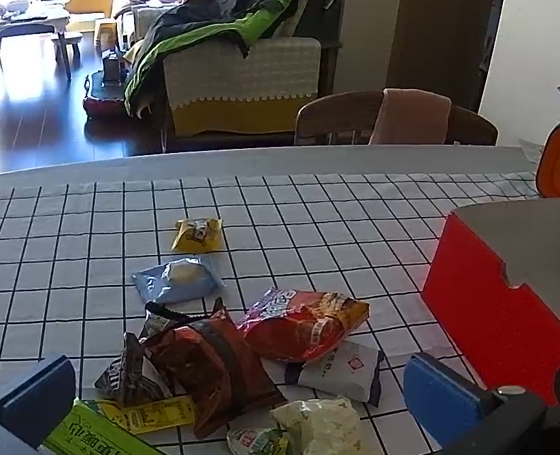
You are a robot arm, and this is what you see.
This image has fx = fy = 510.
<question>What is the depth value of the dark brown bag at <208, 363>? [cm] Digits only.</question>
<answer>35.7</answer>
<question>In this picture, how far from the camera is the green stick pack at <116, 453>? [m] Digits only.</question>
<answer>0.301</answer>
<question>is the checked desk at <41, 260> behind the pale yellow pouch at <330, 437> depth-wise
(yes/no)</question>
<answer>yes</answer>
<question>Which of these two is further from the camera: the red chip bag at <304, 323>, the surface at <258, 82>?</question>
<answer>surface at <258, 82></answer>
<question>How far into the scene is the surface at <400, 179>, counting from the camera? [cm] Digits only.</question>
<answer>75.8</answer>
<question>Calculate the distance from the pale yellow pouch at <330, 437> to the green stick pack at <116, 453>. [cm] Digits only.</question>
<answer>14.5</answer>
